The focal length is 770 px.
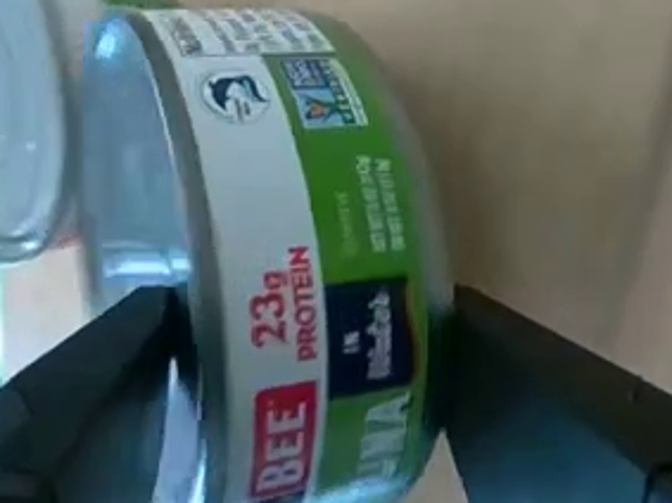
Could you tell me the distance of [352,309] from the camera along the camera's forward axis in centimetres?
9.4

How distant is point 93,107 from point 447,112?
2.29 inches

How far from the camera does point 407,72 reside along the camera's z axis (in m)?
0.133

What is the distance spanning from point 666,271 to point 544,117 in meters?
0.028

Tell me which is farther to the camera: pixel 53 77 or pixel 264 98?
pixel 53 77

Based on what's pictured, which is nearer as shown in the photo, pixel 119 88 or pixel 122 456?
pixel 122 456

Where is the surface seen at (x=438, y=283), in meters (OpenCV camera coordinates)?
(0.013, 0.004, 0.101)

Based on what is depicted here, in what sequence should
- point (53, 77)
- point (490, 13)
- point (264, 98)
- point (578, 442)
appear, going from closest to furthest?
point (578, 442)
point (264, 98)
point (490, 13)
point (53, 77)

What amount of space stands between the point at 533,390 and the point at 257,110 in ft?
0.146

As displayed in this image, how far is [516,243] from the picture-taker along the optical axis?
0.422 ft

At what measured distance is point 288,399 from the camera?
0.093 metres

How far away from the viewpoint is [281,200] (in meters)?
0.092

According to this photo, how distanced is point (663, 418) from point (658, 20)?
59 mm

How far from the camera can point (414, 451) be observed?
0.348ft

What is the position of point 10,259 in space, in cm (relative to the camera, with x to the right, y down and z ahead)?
(-8.0, 0.2, 18.1)

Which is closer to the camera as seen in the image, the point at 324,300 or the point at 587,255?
the point at 324,300

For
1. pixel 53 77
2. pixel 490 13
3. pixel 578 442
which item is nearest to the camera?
pixel 578 442

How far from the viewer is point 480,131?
127 mm

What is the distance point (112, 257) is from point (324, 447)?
52 millimetres

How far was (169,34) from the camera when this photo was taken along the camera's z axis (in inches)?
3.85

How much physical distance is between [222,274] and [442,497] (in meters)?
0.083

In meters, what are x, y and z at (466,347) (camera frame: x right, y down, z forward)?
(0.015, 0.011, 0.096)

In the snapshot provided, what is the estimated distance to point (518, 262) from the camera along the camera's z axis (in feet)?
0.424
